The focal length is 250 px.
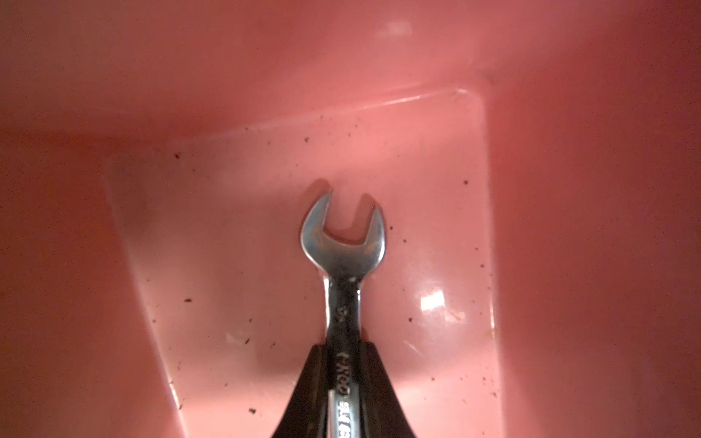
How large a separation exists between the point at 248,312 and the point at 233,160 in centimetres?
5.1

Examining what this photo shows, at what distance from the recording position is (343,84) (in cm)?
7.5

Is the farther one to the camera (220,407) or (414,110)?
(220,407)

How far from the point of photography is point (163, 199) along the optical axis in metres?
0.084

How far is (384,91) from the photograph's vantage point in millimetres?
76

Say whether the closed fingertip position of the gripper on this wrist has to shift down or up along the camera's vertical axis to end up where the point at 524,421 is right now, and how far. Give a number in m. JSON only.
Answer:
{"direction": "down", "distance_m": 0.019}

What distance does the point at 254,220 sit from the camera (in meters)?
0.084

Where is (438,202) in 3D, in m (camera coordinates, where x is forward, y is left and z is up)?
(0.081, -0.030, 0.004)

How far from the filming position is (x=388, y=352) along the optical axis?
90 mm

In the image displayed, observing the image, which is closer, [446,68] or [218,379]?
[446,68]

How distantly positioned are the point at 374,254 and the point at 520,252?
0.047 metres

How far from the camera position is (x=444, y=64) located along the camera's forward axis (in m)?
0.073

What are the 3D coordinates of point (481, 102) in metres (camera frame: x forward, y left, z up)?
(0.076, -0.041, 0.033)

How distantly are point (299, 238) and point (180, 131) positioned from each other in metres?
0.050

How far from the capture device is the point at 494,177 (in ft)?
0.259

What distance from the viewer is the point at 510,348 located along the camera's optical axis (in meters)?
0.087

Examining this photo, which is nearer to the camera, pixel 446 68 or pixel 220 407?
pixel 446 68

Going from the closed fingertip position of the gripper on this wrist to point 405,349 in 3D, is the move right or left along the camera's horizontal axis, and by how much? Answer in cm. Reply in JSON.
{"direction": "right", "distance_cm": 2.1}

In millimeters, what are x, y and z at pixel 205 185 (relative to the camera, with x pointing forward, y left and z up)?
(82, 48, 10)

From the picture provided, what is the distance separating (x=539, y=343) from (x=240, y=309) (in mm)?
102

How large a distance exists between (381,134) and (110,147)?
0.292ft

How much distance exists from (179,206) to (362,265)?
0.066 meters

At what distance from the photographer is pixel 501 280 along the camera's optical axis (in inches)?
3.31

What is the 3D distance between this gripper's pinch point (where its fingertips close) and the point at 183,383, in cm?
6.5

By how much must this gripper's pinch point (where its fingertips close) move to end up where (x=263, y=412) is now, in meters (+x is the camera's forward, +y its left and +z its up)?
(0.001, 0.033, -0.023)
